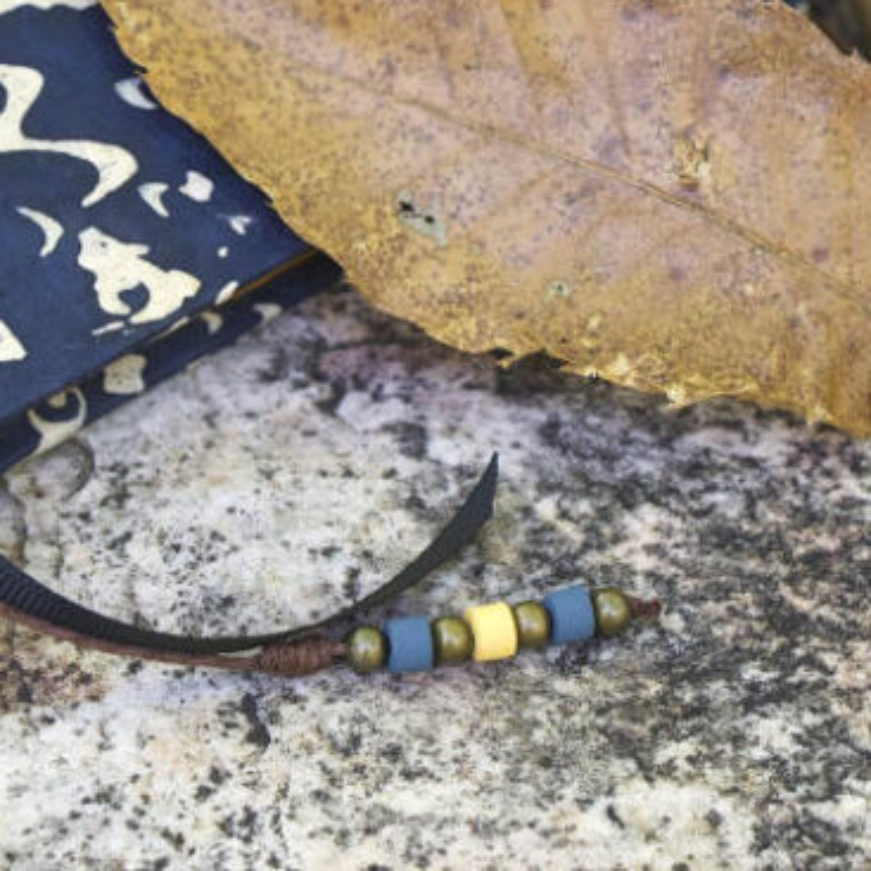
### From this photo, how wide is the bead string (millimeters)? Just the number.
7

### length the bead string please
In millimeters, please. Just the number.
40

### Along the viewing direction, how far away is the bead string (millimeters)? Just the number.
342

